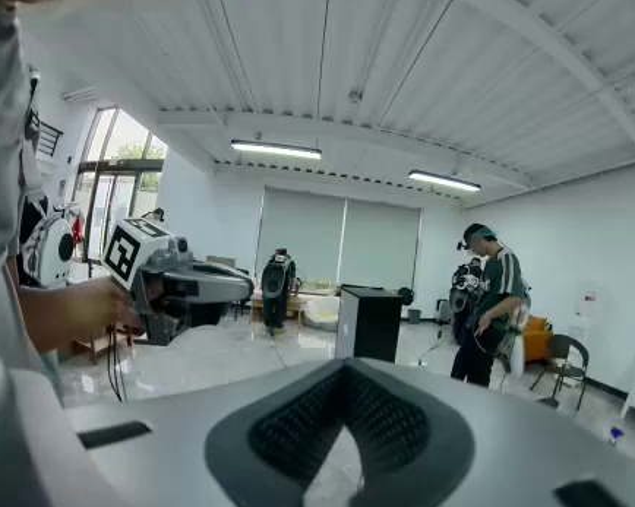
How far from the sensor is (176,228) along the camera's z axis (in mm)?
4381

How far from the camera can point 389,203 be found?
14.643ft

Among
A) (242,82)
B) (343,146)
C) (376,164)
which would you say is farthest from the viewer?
(376,164)

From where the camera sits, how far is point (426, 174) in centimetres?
263.3

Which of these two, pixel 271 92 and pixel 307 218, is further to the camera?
pixel 307 218

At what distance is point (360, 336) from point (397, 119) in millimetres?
2216

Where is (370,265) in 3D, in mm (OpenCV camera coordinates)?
(1137, 253, 4613)

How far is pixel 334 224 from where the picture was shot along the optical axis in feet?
15.127

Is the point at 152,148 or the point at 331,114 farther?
the point at 152,148

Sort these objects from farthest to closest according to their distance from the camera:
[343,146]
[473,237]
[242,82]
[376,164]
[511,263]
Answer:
[376,164] → [343,146] → [242,82] → [473,237] → [511,263]

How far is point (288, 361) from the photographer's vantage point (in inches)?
96.45

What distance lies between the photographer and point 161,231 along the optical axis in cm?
28.3

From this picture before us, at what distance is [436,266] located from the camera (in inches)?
175.91

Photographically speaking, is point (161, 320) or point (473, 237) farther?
point (473, 237)

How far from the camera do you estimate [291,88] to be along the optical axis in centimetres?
186.6

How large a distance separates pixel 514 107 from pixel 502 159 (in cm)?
121.4

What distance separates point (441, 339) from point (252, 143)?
4.138 metres

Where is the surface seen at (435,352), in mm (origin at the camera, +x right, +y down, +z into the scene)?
(1675, 1461, 2762)

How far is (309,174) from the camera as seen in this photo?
4.381 m

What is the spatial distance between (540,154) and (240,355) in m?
4.489

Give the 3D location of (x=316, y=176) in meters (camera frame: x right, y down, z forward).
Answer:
(-0.034, -1.584, 4.383)

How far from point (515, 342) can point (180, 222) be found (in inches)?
240.16

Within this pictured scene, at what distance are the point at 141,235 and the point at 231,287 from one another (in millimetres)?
133
